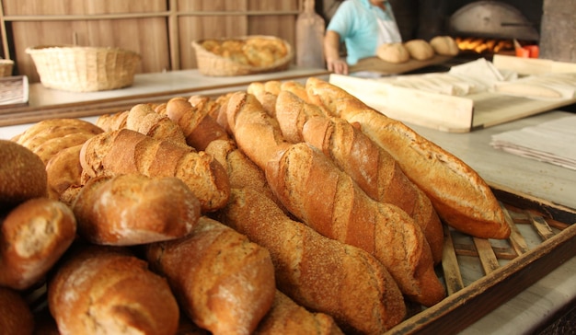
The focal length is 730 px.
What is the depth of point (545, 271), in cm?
184.4
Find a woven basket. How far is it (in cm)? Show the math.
Pixel: (84, 67)
Edge pixels: (34, 63), (135, 70)
Size in pixels = √((135 − 34)² + (70 − 63)²) = 101 px
Actual size ≈ 42.0 cm
Distance = focal length × actual size / size in pixels = 730 × 42.0 / 101 = 303.6 cm
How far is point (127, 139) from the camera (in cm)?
179.7
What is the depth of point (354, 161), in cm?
189.5
